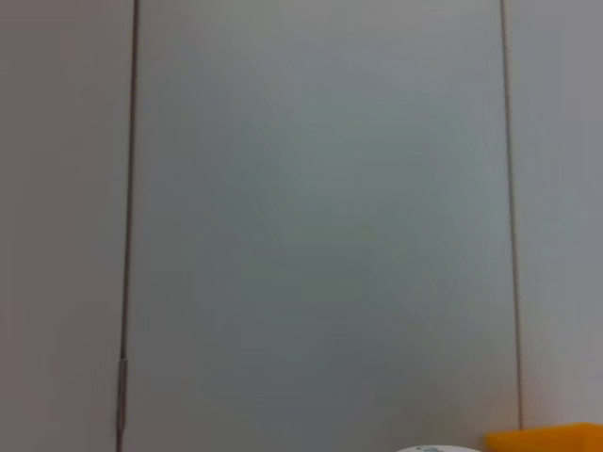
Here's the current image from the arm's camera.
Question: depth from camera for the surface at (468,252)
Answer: 56.0cm

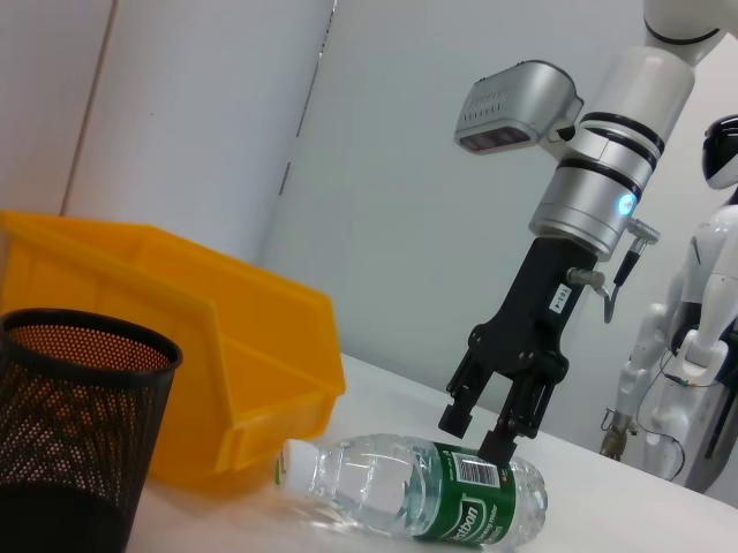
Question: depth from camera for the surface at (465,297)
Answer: 84.5cm

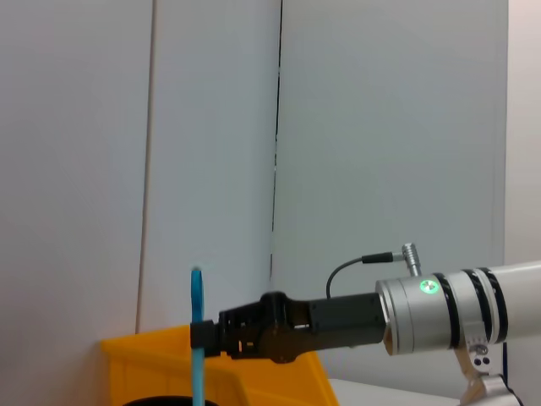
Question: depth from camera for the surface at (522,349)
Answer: 153.5cm

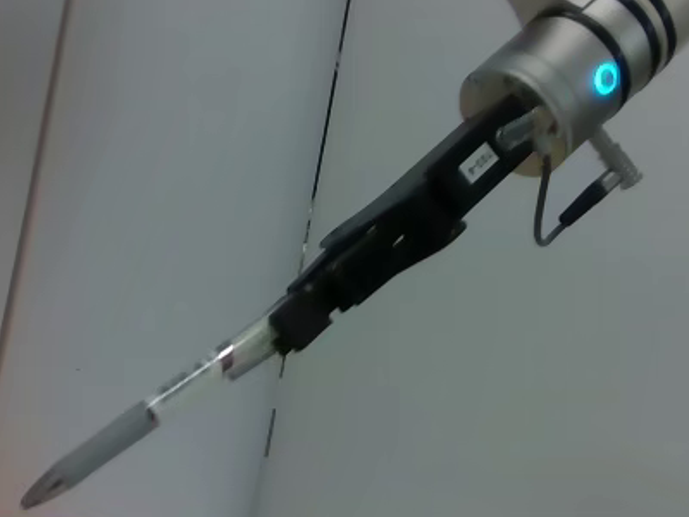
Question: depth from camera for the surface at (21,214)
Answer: 56.8cm

